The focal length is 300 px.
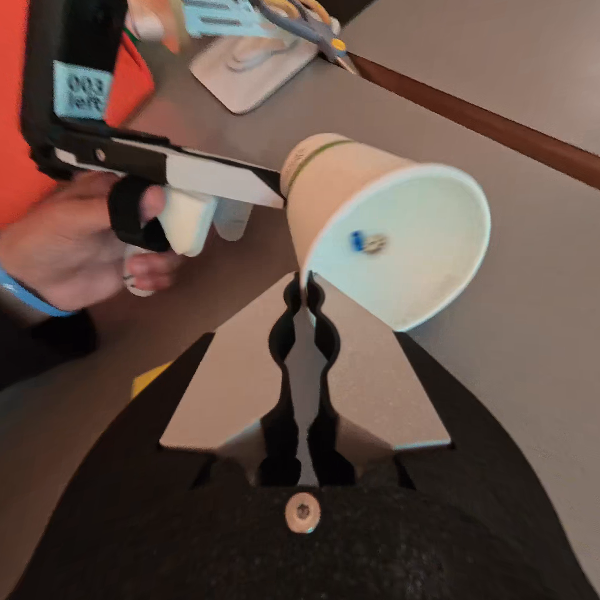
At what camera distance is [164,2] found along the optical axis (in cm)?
24.9

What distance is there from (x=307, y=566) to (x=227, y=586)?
0.038 feet

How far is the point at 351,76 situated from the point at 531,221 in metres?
0.25

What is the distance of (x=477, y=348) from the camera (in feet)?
0.55

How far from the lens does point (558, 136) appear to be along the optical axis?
0.657ft

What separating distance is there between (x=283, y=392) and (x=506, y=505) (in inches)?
1.94

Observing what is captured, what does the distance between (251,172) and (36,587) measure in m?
0.17

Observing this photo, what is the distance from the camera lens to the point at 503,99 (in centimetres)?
23.1

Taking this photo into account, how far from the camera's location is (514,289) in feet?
0.56

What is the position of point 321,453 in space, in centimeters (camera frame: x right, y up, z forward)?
(1.3, -9.3, 17.7)

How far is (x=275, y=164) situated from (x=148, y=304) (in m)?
0.19

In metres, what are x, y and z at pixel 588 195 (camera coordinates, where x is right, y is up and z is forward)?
(0.174, 0.062, 0.177)

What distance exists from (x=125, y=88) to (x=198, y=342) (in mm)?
583

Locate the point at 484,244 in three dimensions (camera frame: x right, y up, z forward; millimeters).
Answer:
(85, 25, 136)

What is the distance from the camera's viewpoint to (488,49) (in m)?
0.26

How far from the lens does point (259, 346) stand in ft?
0.30

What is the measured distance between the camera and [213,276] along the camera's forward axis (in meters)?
0.28

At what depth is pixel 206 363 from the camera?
0.278 feet
